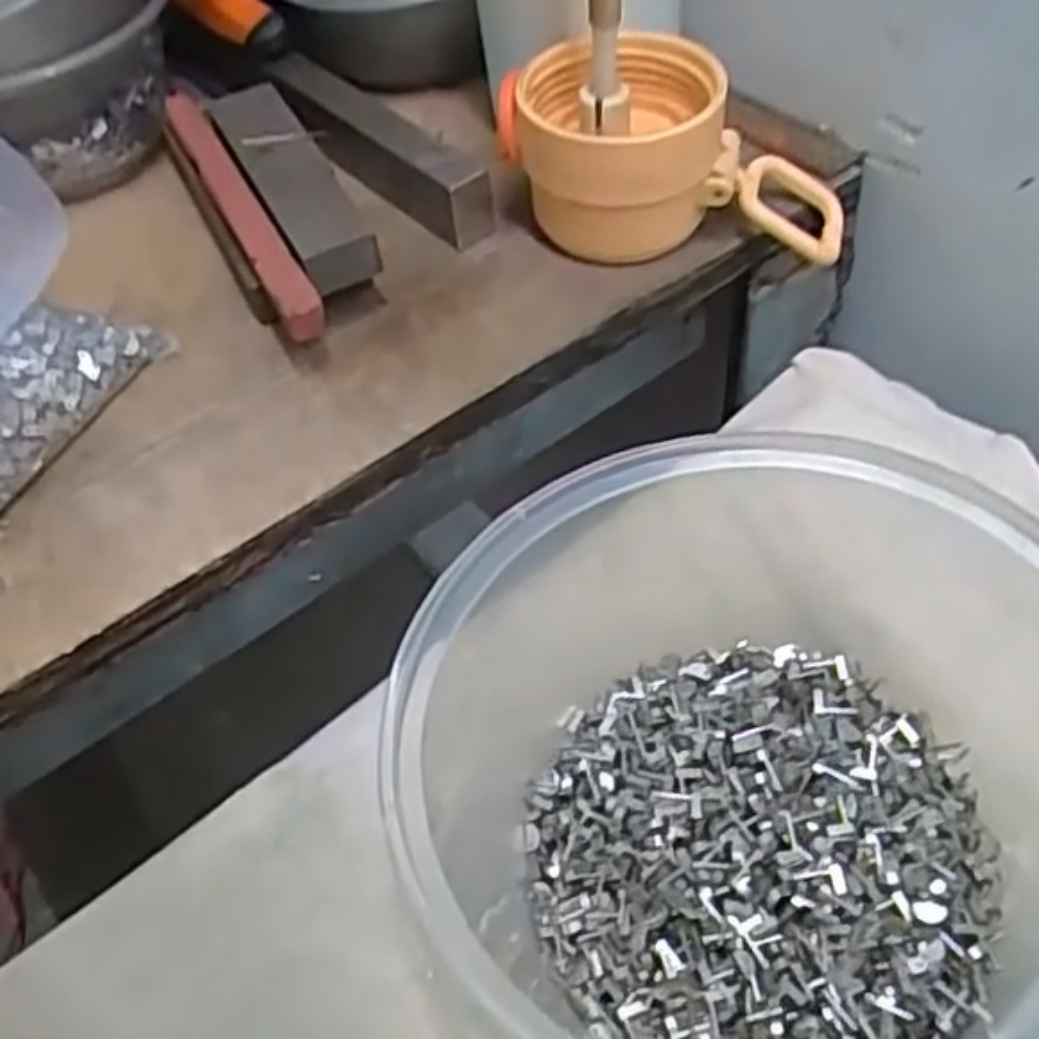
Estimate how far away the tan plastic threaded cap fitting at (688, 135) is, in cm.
34.1
